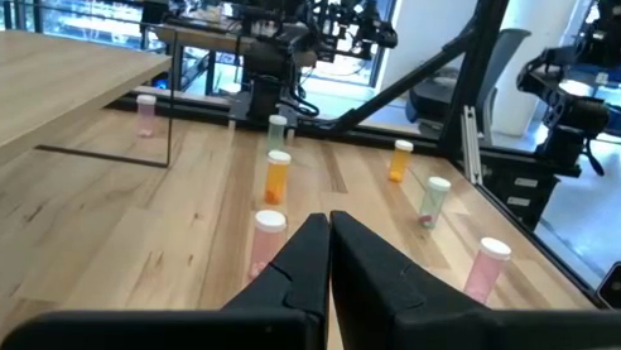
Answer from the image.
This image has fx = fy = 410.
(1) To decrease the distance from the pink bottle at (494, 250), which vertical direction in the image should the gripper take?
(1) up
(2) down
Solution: 2
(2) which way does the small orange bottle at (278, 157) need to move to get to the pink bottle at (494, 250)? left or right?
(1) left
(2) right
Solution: 2
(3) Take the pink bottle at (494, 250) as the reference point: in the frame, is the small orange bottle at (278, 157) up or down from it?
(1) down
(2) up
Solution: 2
